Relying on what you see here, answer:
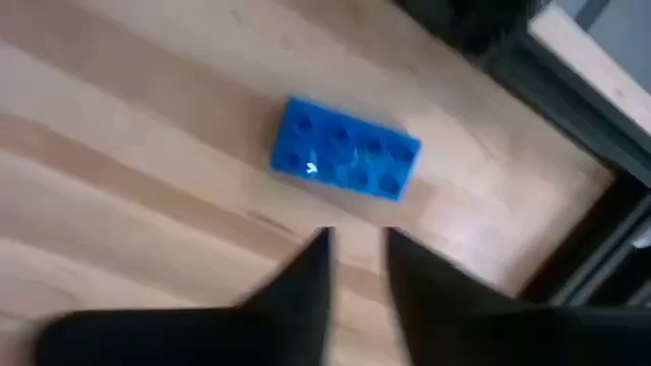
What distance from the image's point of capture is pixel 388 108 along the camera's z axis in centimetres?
16.7

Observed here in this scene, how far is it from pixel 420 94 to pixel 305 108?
0.06 metres

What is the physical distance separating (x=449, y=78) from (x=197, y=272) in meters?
0.17

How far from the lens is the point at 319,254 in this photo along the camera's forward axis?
0.08 metres

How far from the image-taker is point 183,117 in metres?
0.15

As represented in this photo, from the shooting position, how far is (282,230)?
181 mm

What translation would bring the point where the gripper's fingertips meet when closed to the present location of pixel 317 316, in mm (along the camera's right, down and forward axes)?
(-14, 11, -36)

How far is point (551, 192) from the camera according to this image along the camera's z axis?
0.20 meters

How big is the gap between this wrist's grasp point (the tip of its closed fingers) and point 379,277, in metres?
0.10

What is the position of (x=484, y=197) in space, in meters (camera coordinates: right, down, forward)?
(0.090, 0.009, 0.195)

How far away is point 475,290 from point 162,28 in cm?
15.2

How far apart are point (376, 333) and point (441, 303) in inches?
6.79

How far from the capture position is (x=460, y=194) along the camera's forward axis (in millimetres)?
191

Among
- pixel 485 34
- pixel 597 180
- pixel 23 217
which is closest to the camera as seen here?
pixel 485 34

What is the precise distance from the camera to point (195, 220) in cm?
17.1

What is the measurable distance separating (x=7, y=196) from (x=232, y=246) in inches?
4.10

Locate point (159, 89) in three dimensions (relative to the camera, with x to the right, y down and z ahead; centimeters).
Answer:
(-7.8, -4.2, 14.7)

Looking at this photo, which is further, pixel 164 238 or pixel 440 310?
pixel 164 238

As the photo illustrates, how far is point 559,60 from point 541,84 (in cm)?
1.3

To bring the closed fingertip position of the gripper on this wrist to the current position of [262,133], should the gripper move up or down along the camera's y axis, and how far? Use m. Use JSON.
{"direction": "up", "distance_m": 0.043}

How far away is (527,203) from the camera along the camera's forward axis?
0.20 metres

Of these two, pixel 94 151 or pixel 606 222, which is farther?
pixel 606 222

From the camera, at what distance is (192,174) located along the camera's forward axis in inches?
6.39

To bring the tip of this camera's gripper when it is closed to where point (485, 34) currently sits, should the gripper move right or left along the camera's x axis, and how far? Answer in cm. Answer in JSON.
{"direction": "right", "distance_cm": 5.2}

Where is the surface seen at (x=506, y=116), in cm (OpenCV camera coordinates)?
(9.4, -3.6, 17.8)

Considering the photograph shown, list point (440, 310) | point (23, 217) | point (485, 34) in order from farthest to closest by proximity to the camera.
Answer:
1. point (23, 217)
2. point (485, 34)
3. point (440, 310)

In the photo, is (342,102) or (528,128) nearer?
(342,102)
